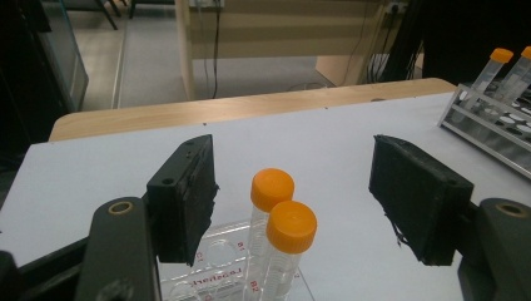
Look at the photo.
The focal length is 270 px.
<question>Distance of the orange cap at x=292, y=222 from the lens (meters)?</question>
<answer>0.113</answer>
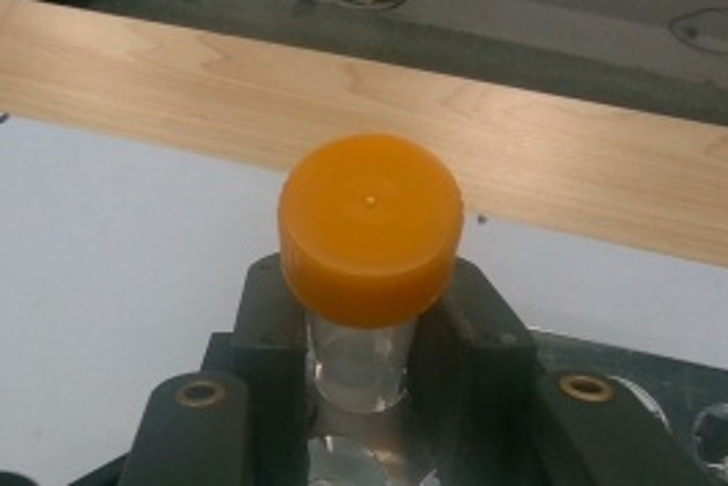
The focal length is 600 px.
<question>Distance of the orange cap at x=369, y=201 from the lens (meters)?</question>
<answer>0.057</answer>
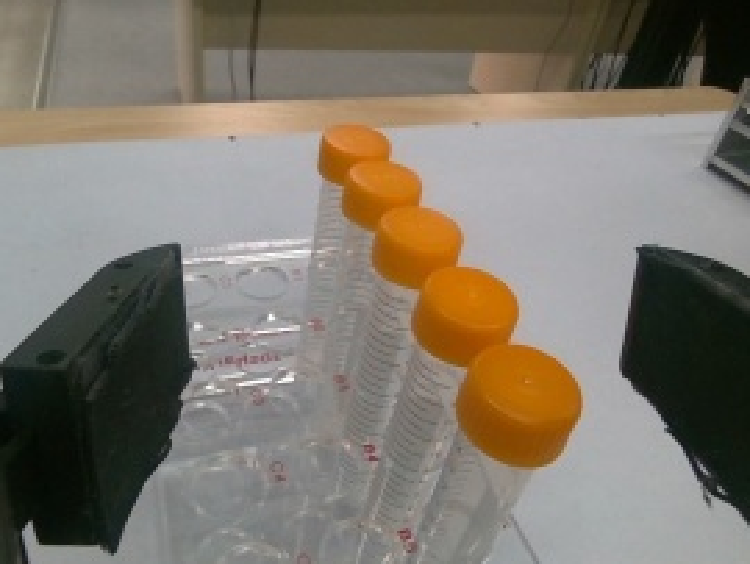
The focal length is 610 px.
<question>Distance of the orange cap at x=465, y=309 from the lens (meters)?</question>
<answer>0.123</answer>
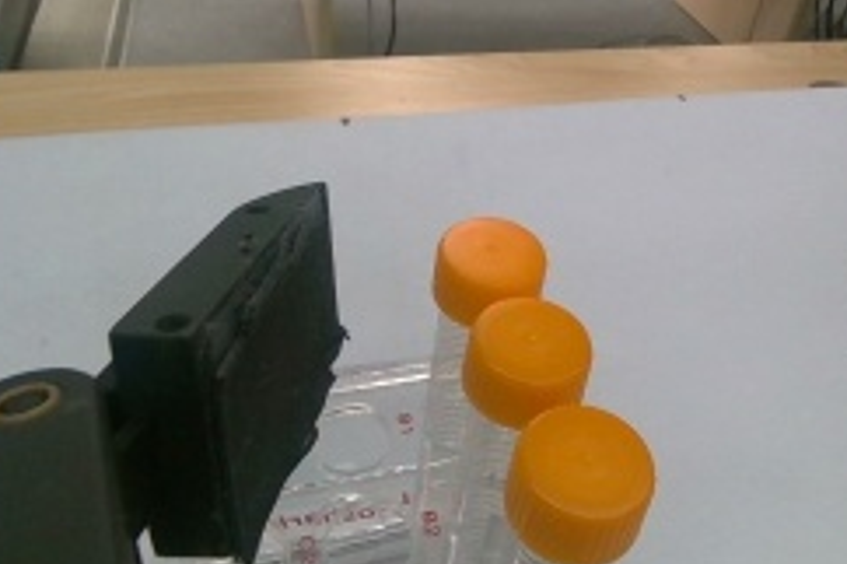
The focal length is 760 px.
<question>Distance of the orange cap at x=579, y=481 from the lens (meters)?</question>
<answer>0.105</answer>
